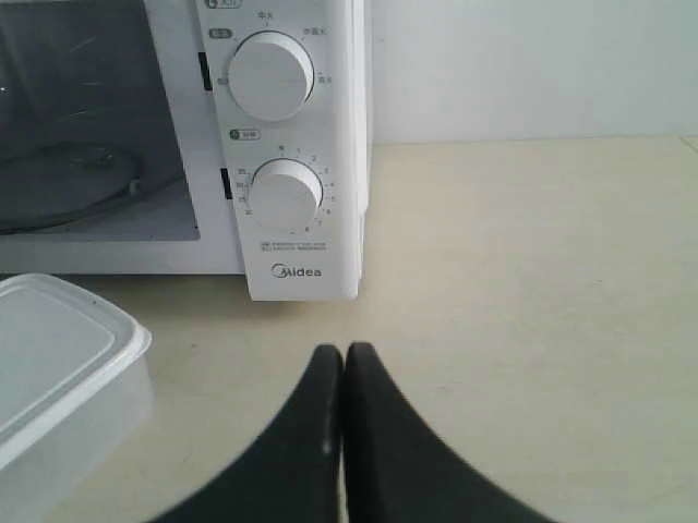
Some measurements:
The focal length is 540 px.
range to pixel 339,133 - 32.4 cm
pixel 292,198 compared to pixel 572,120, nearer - pixel 292,198
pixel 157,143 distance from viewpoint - 49.3 cm
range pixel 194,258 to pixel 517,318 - 24.9 cm
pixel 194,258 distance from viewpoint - 42.3 cm
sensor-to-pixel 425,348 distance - 37.3 cm
